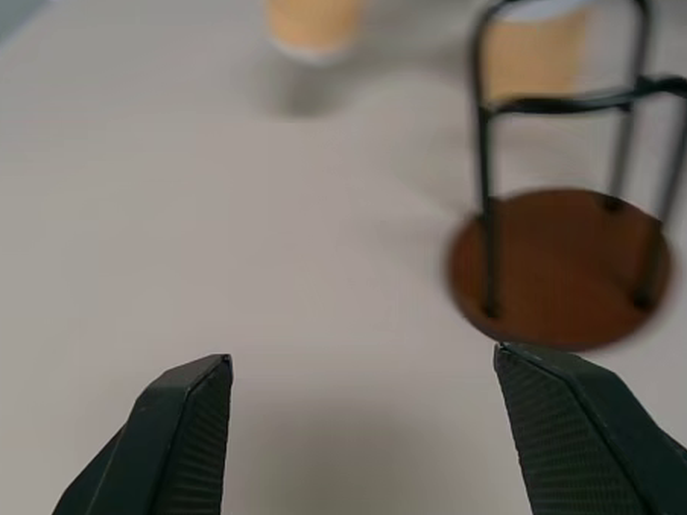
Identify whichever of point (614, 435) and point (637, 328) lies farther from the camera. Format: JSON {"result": "point (637, 328)"}
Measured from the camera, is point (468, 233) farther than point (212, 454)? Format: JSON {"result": true}
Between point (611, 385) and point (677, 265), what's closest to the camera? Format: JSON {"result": "point (611, 385)"}
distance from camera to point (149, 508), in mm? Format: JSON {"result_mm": 60}
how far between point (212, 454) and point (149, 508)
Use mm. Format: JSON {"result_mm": 22}
